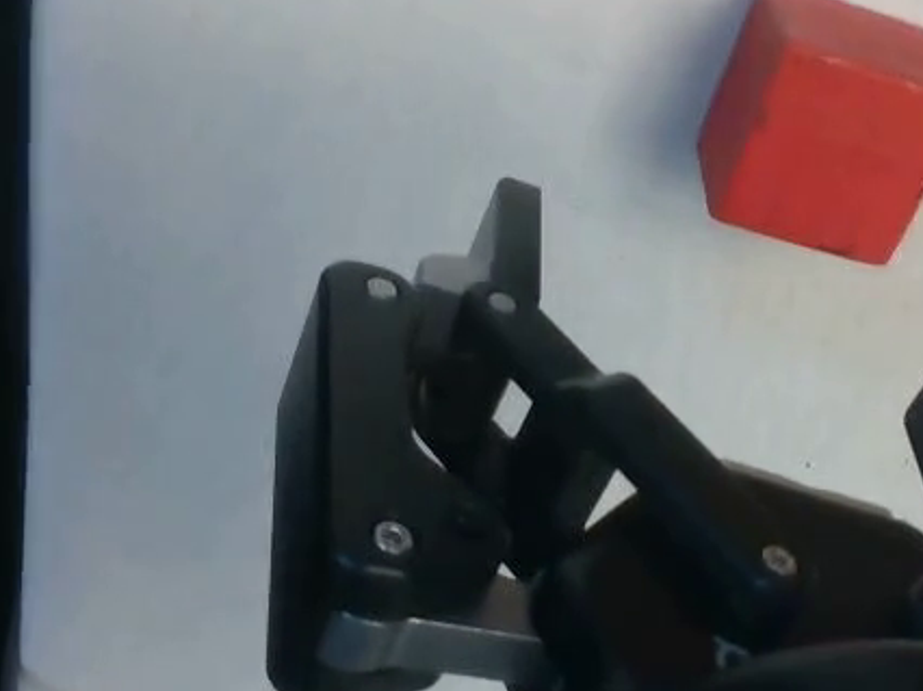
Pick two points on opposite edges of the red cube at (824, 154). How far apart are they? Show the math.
Actual size ≈ 6.8 cm
Edge pixels: (793, 244), (874, 11)
Apparent size = √((874 − 793)² + (244 − 11)²) = 247 px
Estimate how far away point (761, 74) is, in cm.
32.7
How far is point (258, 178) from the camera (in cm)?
39.0
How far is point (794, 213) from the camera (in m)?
0.337
